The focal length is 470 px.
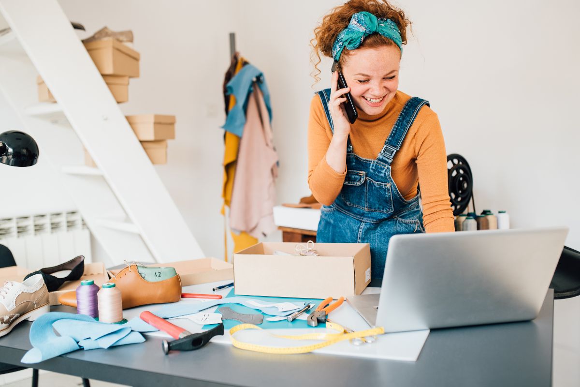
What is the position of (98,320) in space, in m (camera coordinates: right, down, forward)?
(-0.43, 0.28, 1.06)

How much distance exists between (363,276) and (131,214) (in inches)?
45.4

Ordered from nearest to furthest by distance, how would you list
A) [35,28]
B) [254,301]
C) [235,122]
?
[254,301] → [35,28] → [235,122]

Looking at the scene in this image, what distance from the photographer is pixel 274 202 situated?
3.54 metres

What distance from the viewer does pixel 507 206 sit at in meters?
2.54

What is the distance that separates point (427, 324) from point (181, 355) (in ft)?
1.56

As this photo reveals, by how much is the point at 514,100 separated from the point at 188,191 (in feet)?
7.39

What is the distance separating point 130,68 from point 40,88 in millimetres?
424

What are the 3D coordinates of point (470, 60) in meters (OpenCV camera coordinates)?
(1.00, -0.74, 2.62)

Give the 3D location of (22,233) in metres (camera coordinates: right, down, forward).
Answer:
(-1.45, 0.22, 2.56)

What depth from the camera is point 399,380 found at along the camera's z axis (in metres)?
0.75

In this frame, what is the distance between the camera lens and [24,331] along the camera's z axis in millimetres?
1025

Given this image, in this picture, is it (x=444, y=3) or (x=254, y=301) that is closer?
(x=254, y=301)

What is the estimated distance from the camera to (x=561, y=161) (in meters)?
2.36

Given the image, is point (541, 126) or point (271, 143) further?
point (271, 143)

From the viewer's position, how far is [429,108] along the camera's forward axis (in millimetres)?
1412

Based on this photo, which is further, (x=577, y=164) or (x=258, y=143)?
(x=258, y=143)

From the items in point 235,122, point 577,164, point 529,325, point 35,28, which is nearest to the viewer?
point 529,325

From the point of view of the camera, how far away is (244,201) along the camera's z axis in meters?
3.30

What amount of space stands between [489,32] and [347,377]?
2330 millimetres

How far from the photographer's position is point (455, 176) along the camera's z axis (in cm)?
219

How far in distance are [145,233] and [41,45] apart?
0.83 m

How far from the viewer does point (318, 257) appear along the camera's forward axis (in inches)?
44.6
